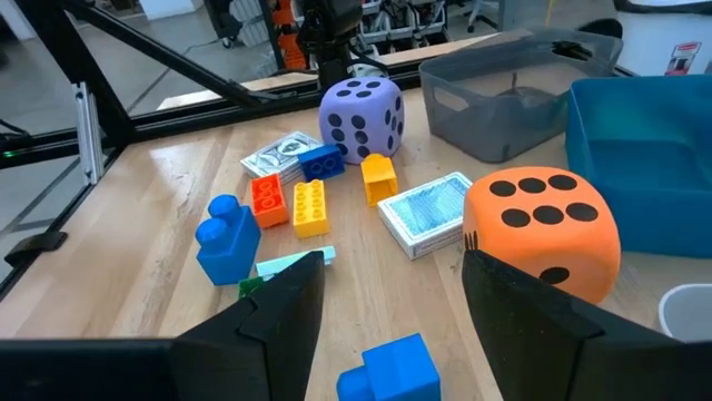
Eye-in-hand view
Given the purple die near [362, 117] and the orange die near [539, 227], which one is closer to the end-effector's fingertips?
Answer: the orange die
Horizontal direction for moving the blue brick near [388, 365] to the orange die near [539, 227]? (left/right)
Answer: right
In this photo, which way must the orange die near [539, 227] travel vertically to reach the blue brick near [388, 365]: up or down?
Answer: down
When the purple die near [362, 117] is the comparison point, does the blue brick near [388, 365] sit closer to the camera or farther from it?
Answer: closer
